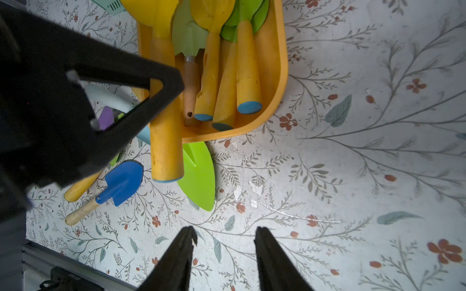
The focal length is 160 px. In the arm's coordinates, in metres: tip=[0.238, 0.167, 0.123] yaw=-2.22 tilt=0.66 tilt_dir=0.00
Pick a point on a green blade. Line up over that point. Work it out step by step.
Green blade: pixel (188, 33)
Going straight down, the gripper lands at: (266, 191)
Gap right in the picture: about -0.103 m
Gap up in the picture: about 0.200 m
Picture right, in the arm's axes = (cos(yaw), sin(yaw)) = (cos(-2.22), sin(-2.22)) = (-0.605, -0.797)
Picture up, in the arm's axes = (-sin(yaw), cos(yaw)) = (0.797, -0.605)
Move = gap right * picture right + gap up * picture up = -0.103 * (-0.605, -0.797) + 0.200 * (0.797, -0.605) = (0.222, -0.039) m
Goal = tip + move = (0.238, 0.167) + (0.222, -0.039) = (0.460, 0.128) m
Distance to move = sqrt(0.222^2 + (-0.039)^2) = 0.225 m
Lined up to begin with (within 0.02 m)? 0.225 >= 0.02, so no
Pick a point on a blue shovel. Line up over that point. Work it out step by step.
Blue shovel: pixel (123, 179)
Going straight down, the gripper lands at: (266, 191)
Gap right in the picture: about -0.258 m
Gap up in the picture: about -0.005 m (measured in the arm's xy plane; from this camera angle, the point appears above the landing spot)
Picture right, in the arm's axes = (cos(yaw), sin(yaw)) = (cos(-2.22), sin(-2.22)) = (-0.605, -0.797)
Picture up, in the arm's axes = (-sin(yaw), cos(yaw)) = (0.797, -0.605)
Move = gap right * picture right + gap up * picture up = -0.258 * (-0.605, -0.797) + (-0.005) * (0.797, -0.605) = (0.152, 0.209) m
Goal = tip + move = (0.238, 0.167) + (0.152, 0.209) = (0.390, 0.376) m
Distance to move = sqrt(0.152^2 + 0.209^2) = 0.258 m
Lined up to begin with (within 0.02 m)? 0.258 >= 0.02, so no
